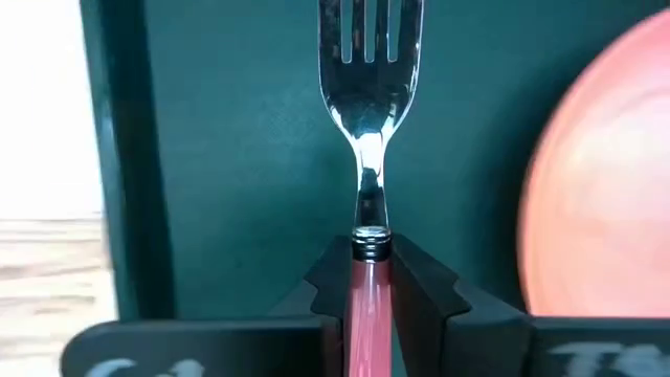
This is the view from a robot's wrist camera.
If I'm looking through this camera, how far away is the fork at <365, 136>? I'd estimate 9.6 cm.
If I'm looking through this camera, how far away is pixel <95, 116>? I'd estimate 16.8 cm.
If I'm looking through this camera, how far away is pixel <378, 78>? I'd estimate 9.5 cm.
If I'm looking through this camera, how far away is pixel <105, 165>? I'd estimate 16.9 cm.
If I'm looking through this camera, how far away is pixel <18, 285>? I'd estimate 17.4 cm.
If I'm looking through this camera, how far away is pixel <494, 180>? I'd estimate 19.9 cm.
